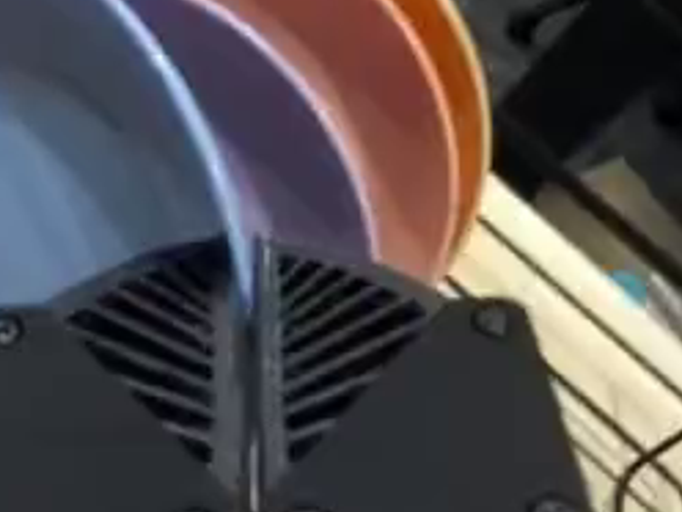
1. is the surface at (53, 238) more distant from the lens than the surface at (556, 103)
Answer yes or no.
no
2. how far apart the surface at (556, 103) and the surface at (595, 400)
No need to be exact.
119 centimetres
3. Give me the range from the camera to the surface at (435, 4). No need to be exact.
32 centimetres
4. Guess how far the surface at (677, 304) is from the lens. No need to be exact.
186 centimetres
5. Camera-to-surface at (427, 194) range? No need to be exact.
33 centimetres
6. Pick the nearer of the surface at (540, 114) and the surface at (595, 400).
the surface at (595, 400)
7. If you measured straight from the surface at (677, 304) to the surface at (427, 194) with a ruler, what would you get? No need to be exact.
163 centimetres
